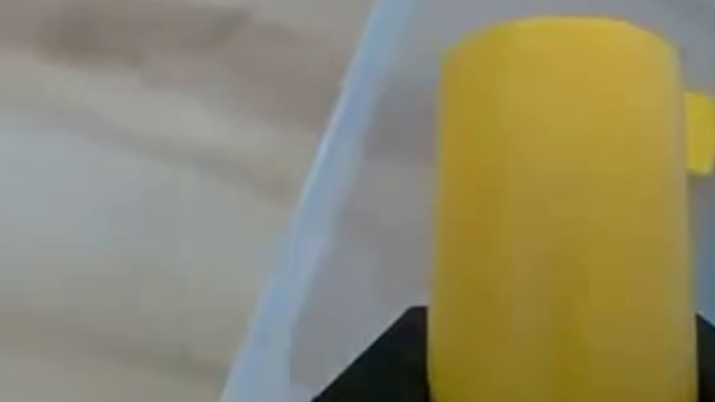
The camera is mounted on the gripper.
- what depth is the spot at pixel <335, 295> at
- ~9.5 in
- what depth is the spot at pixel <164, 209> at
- ~9.5 in
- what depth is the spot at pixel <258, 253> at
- ~9.5 in
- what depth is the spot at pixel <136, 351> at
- ~9.4 in
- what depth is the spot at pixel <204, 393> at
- ~9.4 in
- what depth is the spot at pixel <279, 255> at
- ~9.5 in
